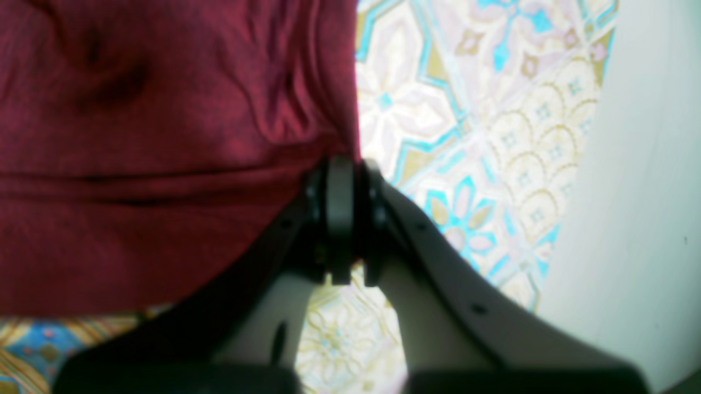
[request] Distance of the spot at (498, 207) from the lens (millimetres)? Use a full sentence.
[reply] The range from the camera to the spot at (498, 207) is 184 mm.
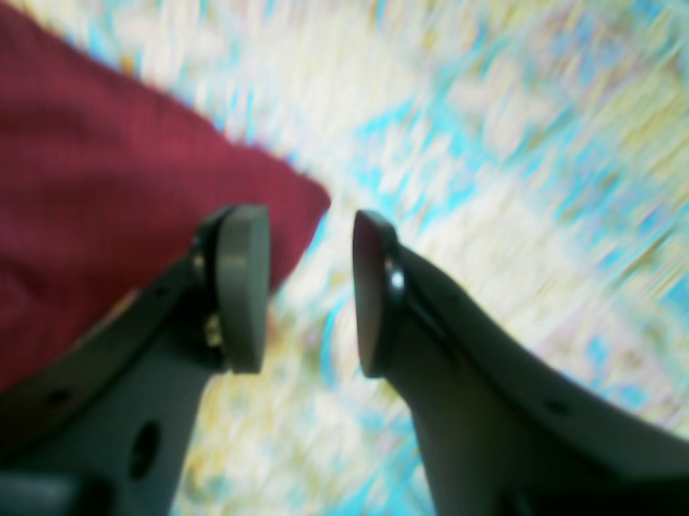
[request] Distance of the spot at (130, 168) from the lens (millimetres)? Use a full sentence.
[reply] The range from the camera to the spot at (130, 168) is 231 mm.
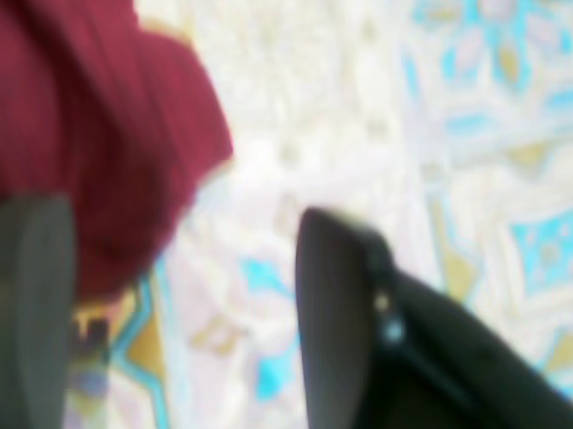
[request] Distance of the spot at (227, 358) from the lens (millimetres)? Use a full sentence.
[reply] The range from the camera to the spot at (227, 358) is 201 mm.
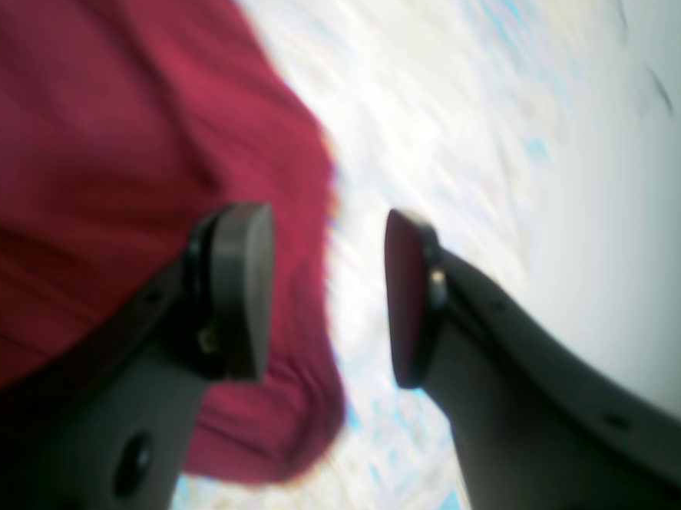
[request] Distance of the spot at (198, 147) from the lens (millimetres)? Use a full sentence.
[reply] The range from the camera to the spot at (198, 147) is 181 mm.
